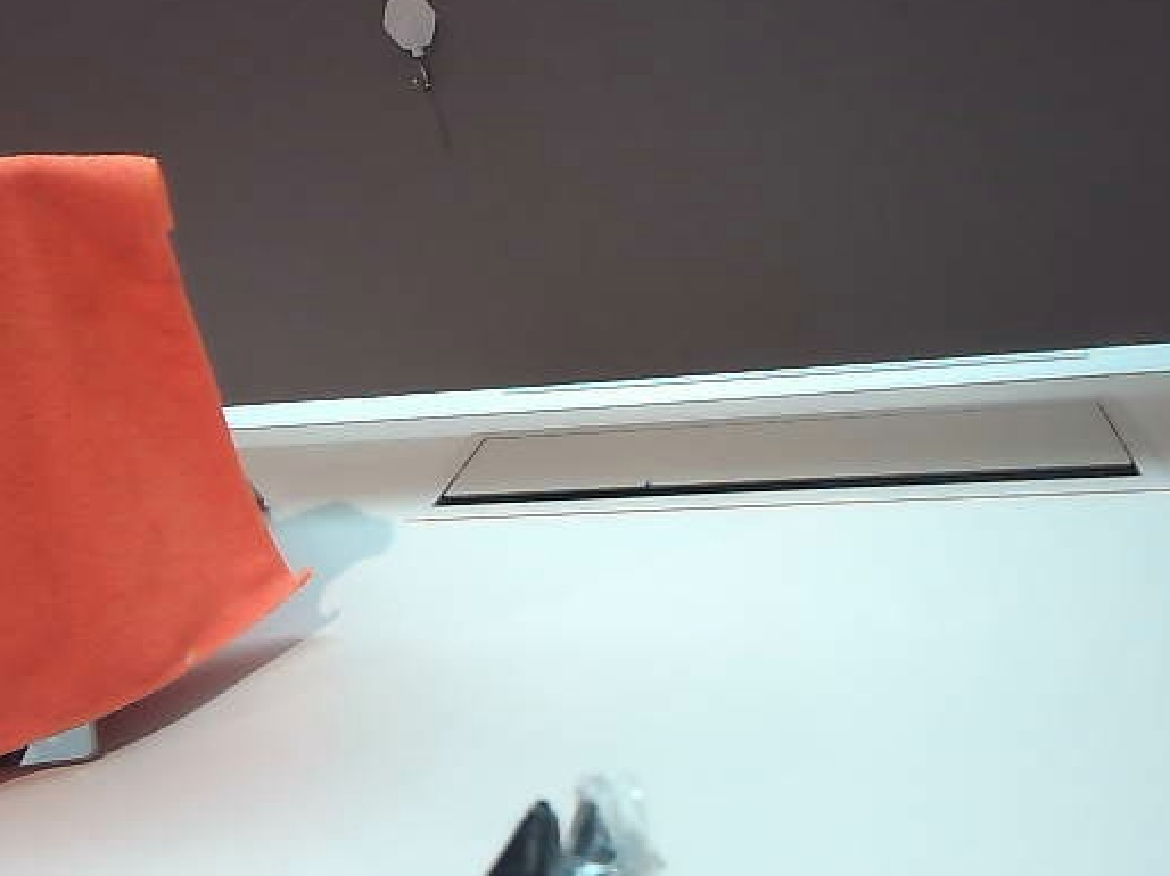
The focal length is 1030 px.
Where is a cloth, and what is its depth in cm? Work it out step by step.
Pixel: (99, 540)
Endpoints: (116, 158), (116, 706)
Apparent span = 706 - 158 = 548 px
True span ~ 21.6 cm
Depth = focal length * true span / apparent span = 1030 * 21.6 / 548 = 40.6 cm
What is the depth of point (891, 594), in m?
0.440
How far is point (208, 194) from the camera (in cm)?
65.5
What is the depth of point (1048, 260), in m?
0.598
